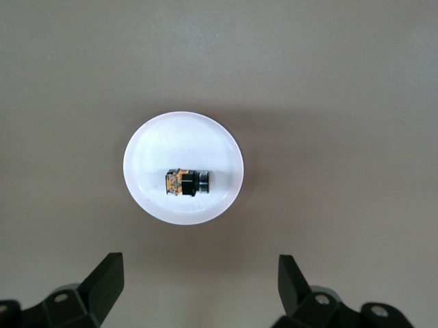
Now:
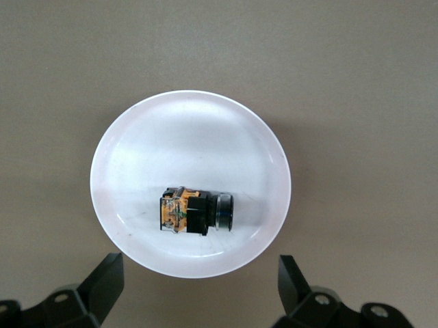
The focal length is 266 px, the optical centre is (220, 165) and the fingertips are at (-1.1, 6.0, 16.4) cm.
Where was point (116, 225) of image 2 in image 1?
[139, 194]
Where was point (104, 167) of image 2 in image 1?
[130, 158]
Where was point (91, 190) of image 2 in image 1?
[124, 173]
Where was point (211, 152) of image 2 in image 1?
[195, 146]
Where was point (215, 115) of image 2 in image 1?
[196, 124]
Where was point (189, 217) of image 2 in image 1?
[183, 186]
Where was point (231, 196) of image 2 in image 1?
[208, 172]
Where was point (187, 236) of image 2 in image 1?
[183, 198]
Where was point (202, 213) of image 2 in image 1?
[191, 183]
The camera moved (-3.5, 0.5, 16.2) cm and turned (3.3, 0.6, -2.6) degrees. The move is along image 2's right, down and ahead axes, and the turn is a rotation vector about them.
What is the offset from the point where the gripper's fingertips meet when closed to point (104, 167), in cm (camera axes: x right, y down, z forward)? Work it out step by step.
In image 1: (130, 158)
Lens distortion: small
Without the rotation = (130, 158) rotated by (-3.3, -0.6, 2.6) degrees = (127, 169)
Disparity in x = 127 - 104 = 23 px
Pixels from centre = 127 - 220 = -93 px
Depth = (focal length * move right - pixels from centre * move ahead) / disparity = (266 * (-3.5) - (-93) * 16.2) / 23 = (-931 - (-1506.6)) / 23 = 575.6 / 23 = 25.0 cm
Right of the camera = (x - centre x) * depth / focal length = (104 - 220) * 25.0 / 266 = -10.9 cm
Down from the camera = (y - centre y) * depth / focal length = (167 - 165) * 25.0 / 266 = 0.2 cm
Offset = (right, down, depth) - fingertips = (-10.9, 0.2, 25.0) - (-1.1, 6.0, 16.4) = (-9.8, -5.8, 8.6) cm
Between the fingers? no
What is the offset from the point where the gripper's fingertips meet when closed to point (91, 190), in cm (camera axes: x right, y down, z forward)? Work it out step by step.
In image 1: (124, 173)
Lens distortion: small
Without the rotation = (124, 173) rotated by (-3.3, -0.6, 2.6) degrees = (120, 184)
Disparity in x = 120 - 91 = 29 px
Pixels from centre = 120 - 220 = -100 px
Depth = (focal length * move right - pixels from centre * move ahead) / disparity = (266 * (-3.5) - (-100) * 16.2) / 29 = (-931 - (-1620)) / 29 = 689 / 29 = 23.8 cm
Right of the camera ~ -11.7 cm
Down from the camera ~ 2.3 cm
Offset = (right, down, depth) - fingertips = (-11.7, 2.3, 23.8) - (-1.1, 6.0, 16.4) = (-10.6, -3.7, 7.4) cm
Between the fingers? no
